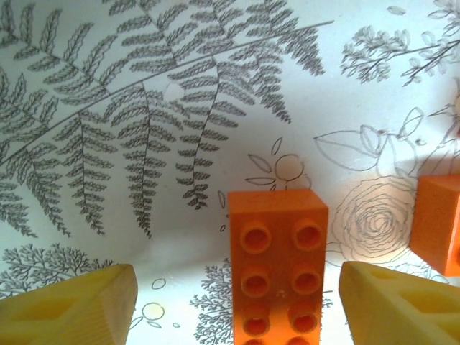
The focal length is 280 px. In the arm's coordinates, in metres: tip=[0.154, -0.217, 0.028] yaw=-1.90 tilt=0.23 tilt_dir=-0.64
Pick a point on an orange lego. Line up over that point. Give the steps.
Orange lego: pixel (435, 237)
Going straight down, the gripper lands at: (237, 275)
Gap right in the picture: about 0.071 m
Gap up in the picture: about 0.008 m
Picture right, in the arm's axes = (cos(yaw), sin(yaw)) = (cos(-1.90), sin(-1.90)) = (-0.323, -0.946)
Picture up, in the arm's axes = (-sin(yaw), cos(yaw)) = (0.946, -0.323)
Move = gap right * picture right + gap up * picture up = 0.071 * (-0.323, -0.946) + 0.008 * (0.946, -0.323) = (-0.015, -0.070) m
Target = tip + move = (0.154, -0.217) + (-0.015, -0.070) = (0.139, -0.287) m
Distance to move = sqrt((-0.015)^2 + (-0.070)^2) = 0.072 m
Already lined up (within 0.02 m)? 0.072 >= 0.02, so no
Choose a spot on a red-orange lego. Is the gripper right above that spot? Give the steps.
Red-orange lego: pixel (278, 228)
Going straight down, the gripper lands at: (237, 275)
Gap right in the picture: about 0.012 m
Gap up in the picture: about 0.020 m
Picture right, in the arm's axes = (cos(yaw), sin(yaw)) = (cos(-1.90), sin(-1.90)) = (-0.323, -0.946)
Picture up, in the arm's axes = (-sin(yaw), cos(yaw)) = (0.946, -0.323)
Move = gap right * picture right + gap up * picture up = 0.012 * (-0.323, -0.946) + 0.020 * (0.946, -0.323) = (0.015, -0.018) m
Target = tip + move = (0.154, -0.217) + (0.015, -0.018) = (0.169, -0.235) m
Distance to move = sqrt(0.015^2 + (-0.018)^2) = 0.023 m
Lined up (within 0.02 m)? 0.023 >= 0.02, so no
